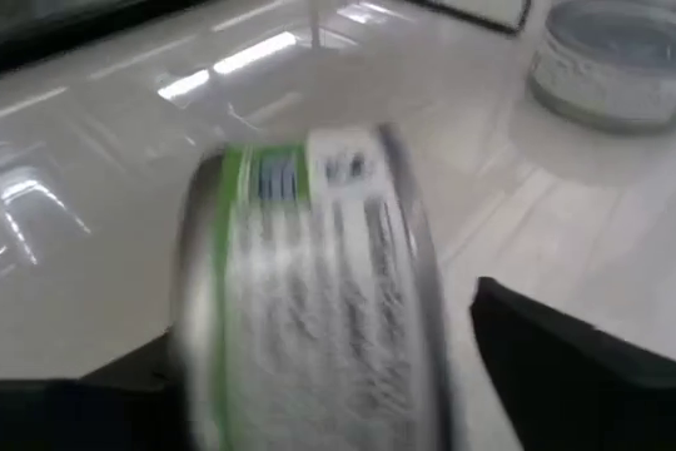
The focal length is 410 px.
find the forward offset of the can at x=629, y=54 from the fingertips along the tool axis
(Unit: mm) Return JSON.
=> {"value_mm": 111}
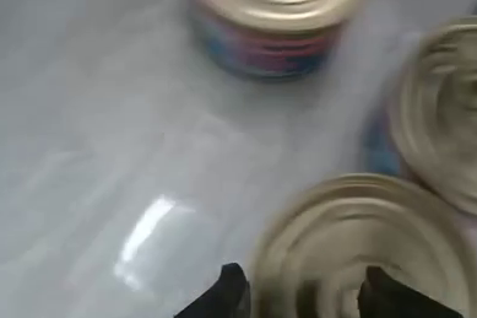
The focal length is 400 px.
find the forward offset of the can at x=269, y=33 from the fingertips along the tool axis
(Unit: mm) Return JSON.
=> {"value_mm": 80}
